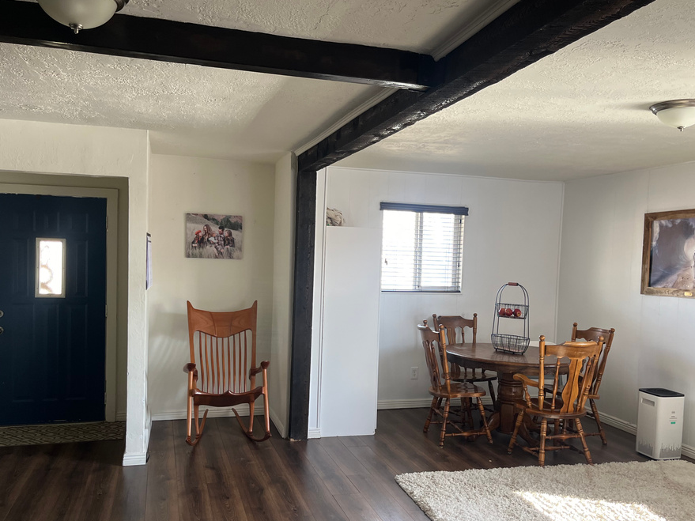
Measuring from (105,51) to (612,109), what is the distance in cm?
249

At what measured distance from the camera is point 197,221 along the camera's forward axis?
5154 millimetres

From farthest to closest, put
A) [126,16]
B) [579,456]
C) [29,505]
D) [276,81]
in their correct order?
[579,456] → [29,505] → [276,81] → [126,16]

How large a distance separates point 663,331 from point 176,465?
398 cm

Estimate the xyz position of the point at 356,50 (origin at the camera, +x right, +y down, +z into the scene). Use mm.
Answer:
(32, -780, 2199)

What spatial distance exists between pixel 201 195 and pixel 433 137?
2220 millimetres

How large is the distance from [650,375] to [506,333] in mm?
1394

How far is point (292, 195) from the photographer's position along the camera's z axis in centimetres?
471

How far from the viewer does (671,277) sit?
15.8ft

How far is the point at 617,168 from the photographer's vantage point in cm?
515

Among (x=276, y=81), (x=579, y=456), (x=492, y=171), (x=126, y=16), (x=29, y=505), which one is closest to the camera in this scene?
(x=126, y=16)

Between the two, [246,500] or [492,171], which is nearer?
[246,500]

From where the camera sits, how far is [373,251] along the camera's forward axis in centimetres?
490

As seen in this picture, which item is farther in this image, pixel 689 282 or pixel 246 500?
pixel 689 282

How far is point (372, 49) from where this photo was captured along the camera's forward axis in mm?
2214

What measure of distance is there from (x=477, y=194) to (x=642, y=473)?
2894 millimetres

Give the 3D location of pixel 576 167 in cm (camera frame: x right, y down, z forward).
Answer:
(198, -80, 513)

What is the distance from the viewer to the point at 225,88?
9.35ft

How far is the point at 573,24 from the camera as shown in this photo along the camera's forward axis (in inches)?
60.8

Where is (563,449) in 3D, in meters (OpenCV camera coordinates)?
(1.68, 1.48, 4.59)

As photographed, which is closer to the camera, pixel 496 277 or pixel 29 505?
pixel 29 505

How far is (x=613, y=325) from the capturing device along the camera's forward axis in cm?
543

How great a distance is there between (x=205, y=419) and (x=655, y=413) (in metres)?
3.46
